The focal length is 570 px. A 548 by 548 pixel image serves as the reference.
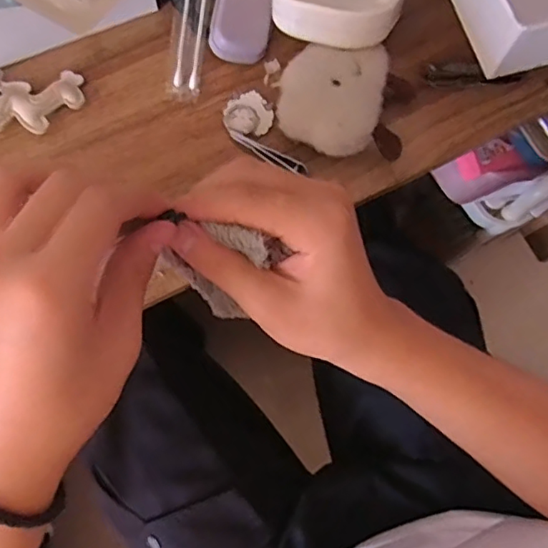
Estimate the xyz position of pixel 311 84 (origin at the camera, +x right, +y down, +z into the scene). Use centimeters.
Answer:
(2.3, -11.7, 34.9)

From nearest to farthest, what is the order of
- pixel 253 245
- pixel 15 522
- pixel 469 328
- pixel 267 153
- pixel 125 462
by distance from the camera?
pixel 15 522
pixel 253 245
pixel 267 153
pixel 125 462
pixel 469 328

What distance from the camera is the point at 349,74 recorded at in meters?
0.353

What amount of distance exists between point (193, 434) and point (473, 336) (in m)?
0.282

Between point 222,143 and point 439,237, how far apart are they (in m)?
0.436

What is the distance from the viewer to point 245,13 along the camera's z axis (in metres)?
0.377

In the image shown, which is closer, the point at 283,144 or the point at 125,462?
the point at 283,144

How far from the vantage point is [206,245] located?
0.262 meters

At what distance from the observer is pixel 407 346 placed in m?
0.296

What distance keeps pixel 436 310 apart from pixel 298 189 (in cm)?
31.6

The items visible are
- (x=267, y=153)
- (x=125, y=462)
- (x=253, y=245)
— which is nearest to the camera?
(x=253, y=245)

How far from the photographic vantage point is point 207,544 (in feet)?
1.559

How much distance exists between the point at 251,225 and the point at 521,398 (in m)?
0.189

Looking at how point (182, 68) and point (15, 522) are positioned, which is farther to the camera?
point (182, 68)

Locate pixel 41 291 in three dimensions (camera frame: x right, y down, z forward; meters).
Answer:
(-0.080, 0.006, 0.192)

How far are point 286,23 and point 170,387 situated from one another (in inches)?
12.23

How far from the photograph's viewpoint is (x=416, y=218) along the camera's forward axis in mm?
737

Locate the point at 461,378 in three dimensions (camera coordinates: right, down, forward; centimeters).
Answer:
(10.1, 5.6, 31.0)

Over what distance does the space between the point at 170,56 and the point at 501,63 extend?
212 mm

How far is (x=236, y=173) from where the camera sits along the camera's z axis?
0.261 meters

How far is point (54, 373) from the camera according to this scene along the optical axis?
0.674 feet

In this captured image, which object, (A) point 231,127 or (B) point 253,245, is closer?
(B) point 253,245

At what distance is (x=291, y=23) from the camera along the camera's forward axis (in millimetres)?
363
